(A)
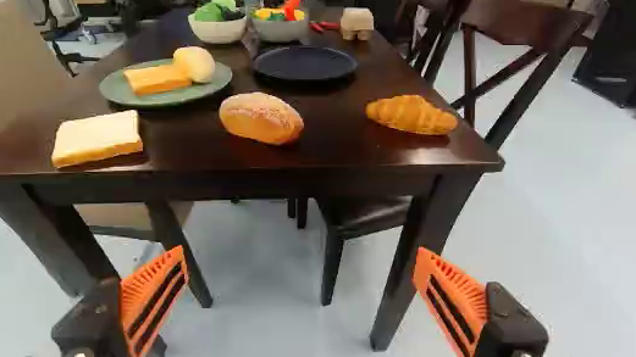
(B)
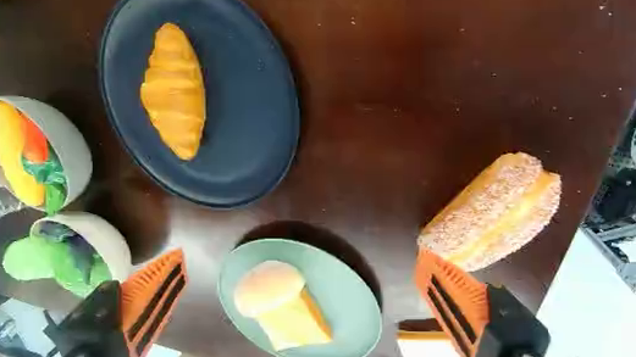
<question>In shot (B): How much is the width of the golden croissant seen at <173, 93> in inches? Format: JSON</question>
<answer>{"result_in": 2.6}</answer>
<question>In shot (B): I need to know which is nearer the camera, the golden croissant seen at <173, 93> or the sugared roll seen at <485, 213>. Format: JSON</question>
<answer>{"result": "sugared roll"}</answer>
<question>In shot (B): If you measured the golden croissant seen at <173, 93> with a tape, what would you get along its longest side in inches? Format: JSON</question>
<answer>{"result_in": 5.2}</answer>
